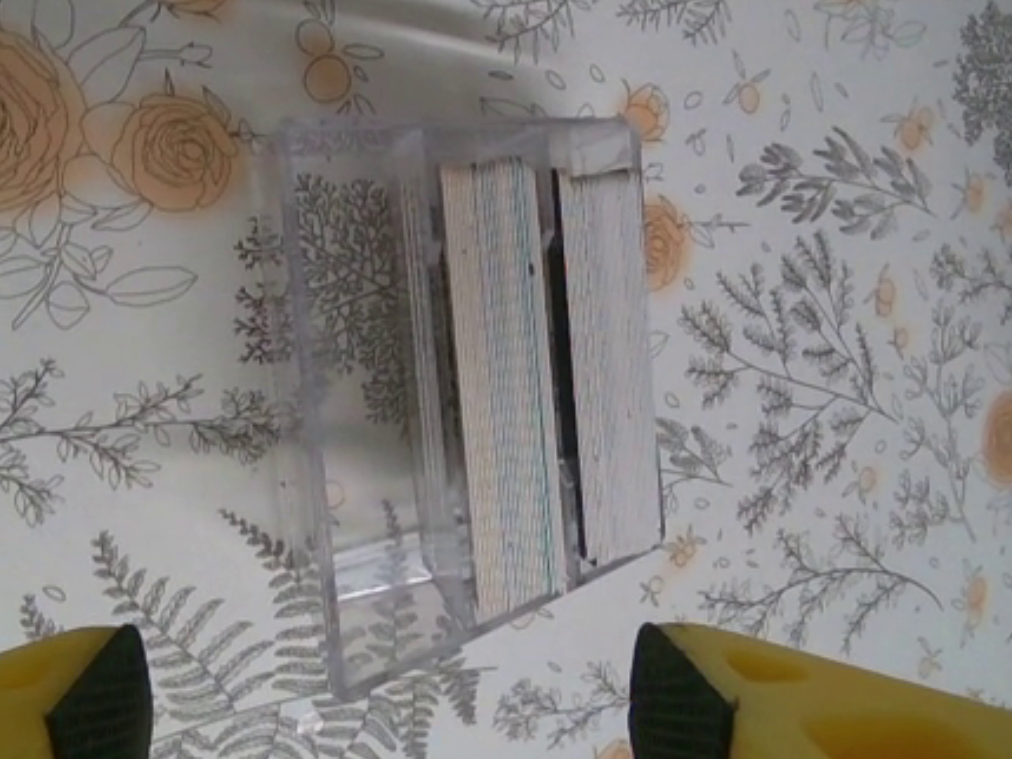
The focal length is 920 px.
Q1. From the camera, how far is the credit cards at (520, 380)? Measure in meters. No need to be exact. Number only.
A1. 0.17

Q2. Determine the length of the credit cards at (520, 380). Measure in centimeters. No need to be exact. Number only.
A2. 8

